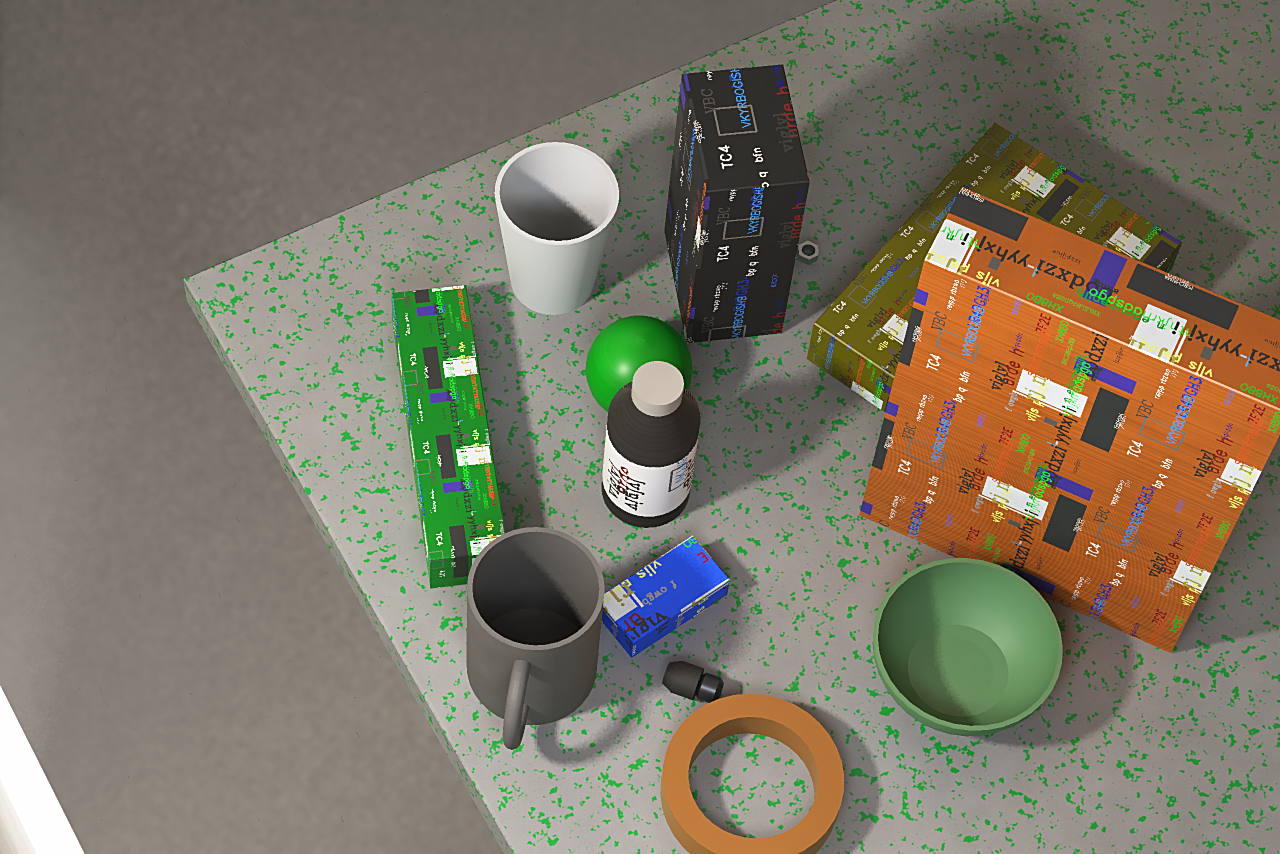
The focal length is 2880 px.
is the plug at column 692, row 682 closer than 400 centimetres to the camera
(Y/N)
Y
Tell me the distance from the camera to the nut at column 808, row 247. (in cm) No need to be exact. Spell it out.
One hundred eighty-eight centimetres
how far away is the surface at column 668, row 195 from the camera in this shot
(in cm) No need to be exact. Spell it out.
One hundred eighty-five centimetres
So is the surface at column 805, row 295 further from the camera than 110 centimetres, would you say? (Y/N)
Y
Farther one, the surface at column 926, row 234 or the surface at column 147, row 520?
The surface at column 147, row 520
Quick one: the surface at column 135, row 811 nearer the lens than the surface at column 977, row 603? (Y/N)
N
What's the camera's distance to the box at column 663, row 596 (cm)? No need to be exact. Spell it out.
One hundred seventy-three centimetres
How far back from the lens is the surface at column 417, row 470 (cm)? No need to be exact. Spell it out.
One hundred seventy-five centimetres
